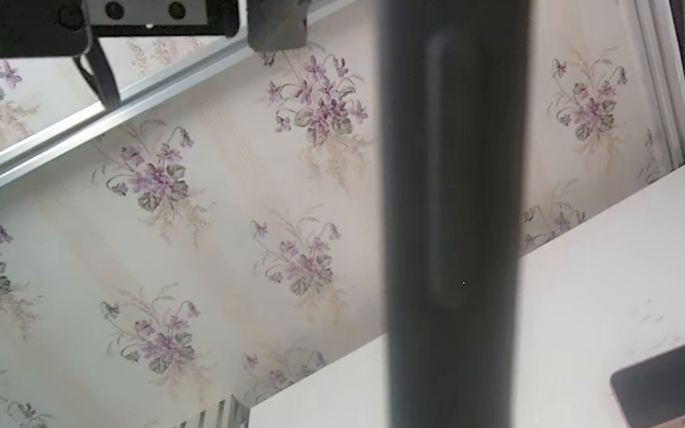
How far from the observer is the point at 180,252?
77.4 centimetres

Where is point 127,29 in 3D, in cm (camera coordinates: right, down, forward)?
(-7.3, -6.0, 21.7)

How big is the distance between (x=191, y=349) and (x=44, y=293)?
7.31 inches

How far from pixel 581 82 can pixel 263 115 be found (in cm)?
43.2

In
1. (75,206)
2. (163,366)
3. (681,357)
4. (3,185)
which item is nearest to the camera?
(681,357)

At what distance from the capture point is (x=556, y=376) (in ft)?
1.769

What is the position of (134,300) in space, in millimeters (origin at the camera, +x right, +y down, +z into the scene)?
(-261, 107, 786)

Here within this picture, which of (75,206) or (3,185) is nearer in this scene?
(3,185)

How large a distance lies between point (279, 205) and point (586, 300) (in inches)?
15.93

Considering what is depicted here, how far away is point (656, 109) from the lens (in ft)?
2.494

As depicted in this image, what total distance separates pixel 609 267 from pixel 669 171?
0.255 m

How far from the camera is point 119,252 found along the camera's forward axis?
764 millimetres

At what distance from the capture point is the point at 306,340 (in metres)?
0.828

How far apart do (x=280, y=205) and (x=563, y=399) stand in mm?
425

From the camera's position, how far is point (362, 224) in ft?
2.581

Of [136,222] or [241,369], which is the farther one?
[241,369]

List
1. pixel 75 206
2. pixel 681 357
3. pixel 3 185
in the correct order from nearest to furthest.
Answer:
pixel 681 357, pixel 3 185, pixel 75 206

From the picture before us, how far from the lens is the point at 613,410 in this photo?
1.545ft

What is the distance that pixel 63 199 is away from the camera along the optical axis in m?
0.738

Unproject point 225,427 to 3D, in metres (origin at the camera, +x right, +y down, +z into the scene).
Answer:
(-0.147, 0.265, 0.775)

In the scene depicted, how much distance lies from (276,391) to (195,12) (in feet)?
2.290

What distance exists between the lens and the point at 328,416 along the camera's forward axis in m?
0.682
